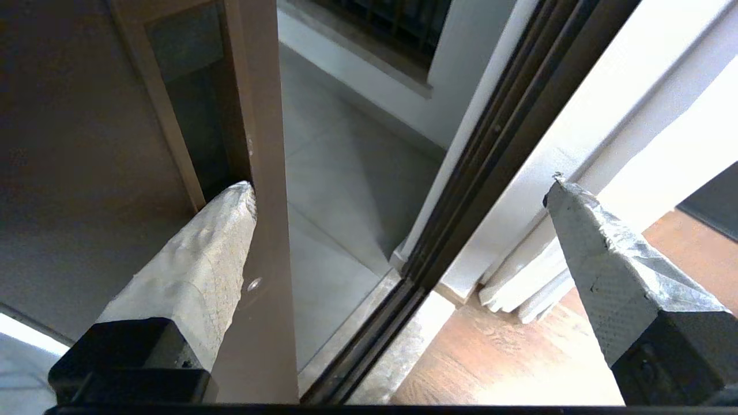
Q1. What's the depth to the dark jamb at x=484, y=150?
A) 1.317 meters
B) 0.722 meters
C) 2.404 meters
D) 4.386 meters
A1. B) 0.722 meters

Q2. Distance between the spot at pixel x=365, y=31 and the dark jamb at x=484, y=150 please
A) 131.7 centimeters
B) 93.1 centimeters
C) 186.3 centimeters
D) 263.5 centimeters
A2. B) 93.1 centimeters

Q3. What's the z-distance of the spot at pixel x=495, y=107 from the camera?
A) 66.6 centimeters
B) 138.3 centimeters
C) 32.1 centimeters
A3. A) 66.6 centimeters

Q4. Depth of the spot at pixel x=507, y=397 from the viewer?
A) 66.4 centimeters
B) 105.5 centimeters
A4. B) 105.5 centimeters

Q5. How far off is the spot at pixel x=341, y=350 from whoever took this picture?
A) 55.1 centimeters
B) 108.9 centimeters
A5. B) 108.9 centimeters

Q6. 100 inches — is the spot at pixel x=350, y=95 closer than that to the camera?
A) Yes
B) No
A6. A) Yes

